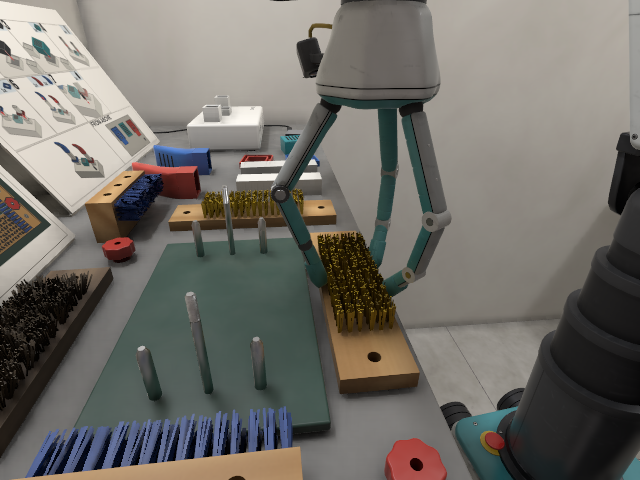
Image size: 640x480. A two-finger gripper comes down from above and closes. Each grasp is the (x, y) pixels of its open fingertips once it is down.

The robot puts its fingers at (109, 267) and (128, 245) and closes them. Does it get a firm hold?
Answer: Yes

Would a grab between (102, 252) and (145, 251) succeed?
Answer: Yes

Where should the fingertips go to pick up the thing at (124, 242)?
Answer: [[93, 262], [146, 249]]

